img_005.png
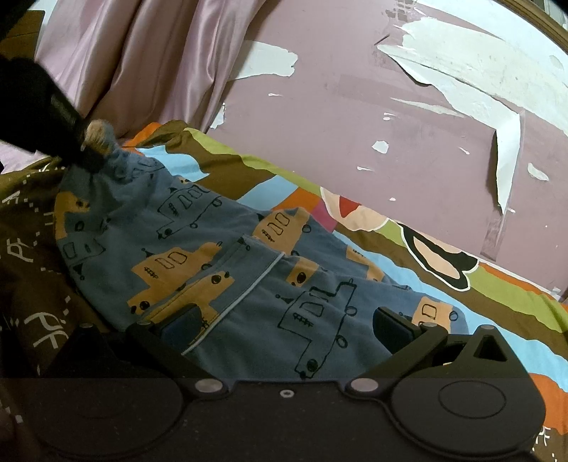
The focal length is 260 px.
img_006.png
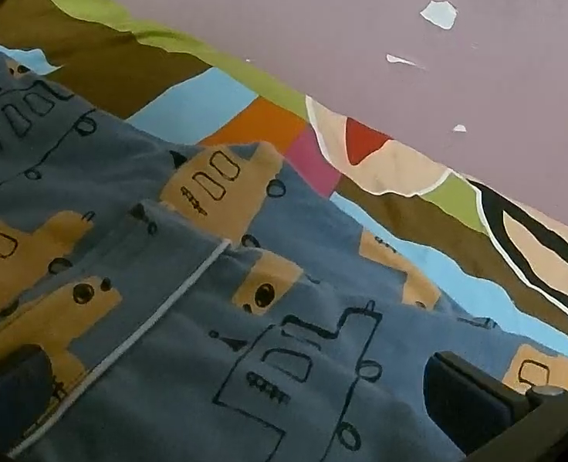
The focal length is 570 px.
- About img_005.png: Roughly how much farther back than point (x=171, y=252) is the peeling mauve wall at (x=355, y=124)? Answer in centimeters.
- 22.6 centimetres
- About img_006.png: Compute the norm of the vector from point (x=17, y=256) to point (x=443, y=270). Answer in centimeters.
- 21.7 centimetres
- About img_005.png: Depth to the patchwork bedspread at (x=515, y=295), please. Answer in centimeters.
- 31.2 centimetres
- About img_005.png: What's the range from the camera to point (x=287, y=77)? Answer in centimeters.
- 43.3 centimetres
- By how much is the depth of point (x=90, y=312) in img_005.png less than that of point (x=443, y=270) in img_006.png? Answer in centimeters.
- 17.5 centimetres
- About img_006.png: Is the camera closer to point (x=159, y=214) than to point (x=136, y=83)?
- yep
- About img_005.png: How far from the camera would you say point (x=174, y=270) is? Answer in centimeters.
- 19.6 centimetres
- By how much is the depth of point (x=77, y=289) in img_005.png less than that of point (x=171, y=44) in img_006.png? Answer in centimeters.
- 28.5 centimetres
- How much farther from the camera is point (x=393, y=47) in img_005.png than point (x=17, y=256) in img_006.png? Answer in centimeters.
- 15.2 centimetres
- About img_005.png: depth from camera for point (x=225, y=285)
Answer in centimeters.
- 18.4 centimetres
